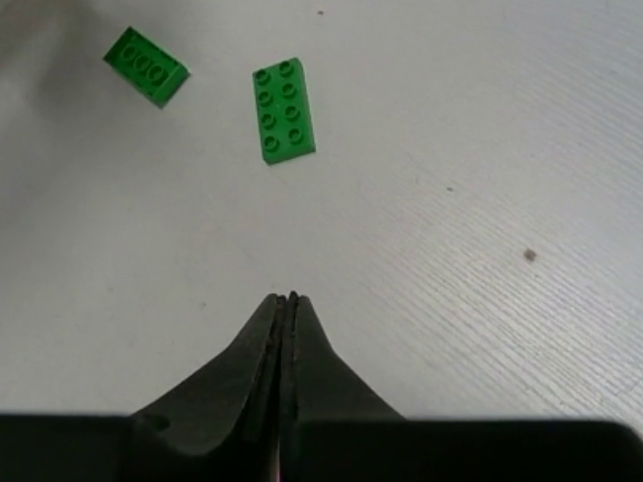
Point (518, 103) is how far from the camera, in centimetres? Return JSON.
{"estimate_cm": 34.0}

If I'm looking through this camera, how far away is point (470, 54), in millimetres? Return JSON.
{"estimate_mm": 358}

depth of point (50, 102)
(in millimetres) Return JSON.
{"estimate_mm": 468}

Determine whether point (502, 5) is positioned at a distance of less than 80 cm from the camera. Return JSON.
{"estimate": true}

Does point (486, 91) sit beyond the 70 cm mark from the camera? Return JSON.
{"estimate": false}

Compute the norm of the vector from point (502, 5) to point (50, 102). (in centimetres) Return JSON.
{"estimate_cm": 33.1}

